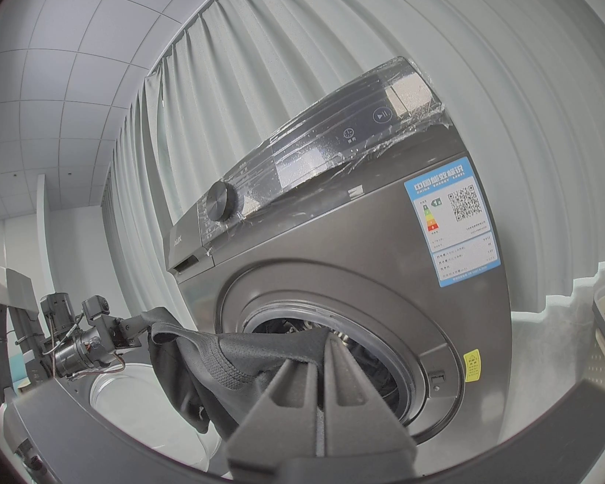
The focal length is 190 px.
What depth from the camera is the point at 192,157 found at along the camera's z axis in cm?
109.2

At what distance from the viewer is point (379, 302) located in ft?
0.675

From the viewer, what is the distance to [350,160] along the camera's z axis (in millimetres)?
171

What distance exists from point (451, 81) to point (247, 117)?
3.137 ft

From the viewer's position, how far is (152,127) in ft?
4.092

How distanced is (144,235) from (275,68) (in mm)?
1663

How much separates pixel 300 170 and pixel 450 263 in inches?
7.22

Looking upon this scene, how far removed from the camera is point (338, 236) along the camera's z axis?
205 mm

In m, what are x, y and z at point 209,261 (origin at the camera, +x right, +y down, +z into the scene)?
(-0.167, 0.036, 0.327)

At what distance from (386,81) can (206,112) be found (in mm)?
1287

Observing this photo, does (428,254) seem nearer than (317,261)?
Yes

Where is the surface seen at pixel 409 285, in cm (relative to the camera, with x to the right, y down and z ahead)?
(11.1, 4.7, 18.1)

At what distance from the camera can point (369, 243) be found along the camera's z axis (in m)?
0.191

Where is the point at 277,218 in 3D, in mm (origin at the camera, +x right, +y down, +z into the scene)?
(-31, -30, 235)

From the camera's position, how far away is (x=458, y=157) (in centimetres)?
13.2

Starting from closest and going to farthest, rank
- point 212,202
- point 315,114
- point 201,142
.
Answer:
point 315,114
point 212,202
point 201,142

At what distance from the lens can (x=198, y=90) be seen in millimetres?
1004

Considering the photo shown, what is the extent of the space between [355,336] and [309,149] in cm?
23.2

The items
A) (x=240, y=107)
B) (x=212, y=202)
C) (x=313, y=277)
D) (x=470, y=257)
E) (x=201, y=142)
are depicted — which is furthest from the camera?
(x=201, y=142)

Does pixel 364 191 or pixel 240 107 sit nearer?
pixel 364 191

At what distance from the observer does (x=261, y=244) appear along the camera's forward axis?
10.13 inches

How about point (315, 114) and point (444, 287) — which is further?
point (315, 114)
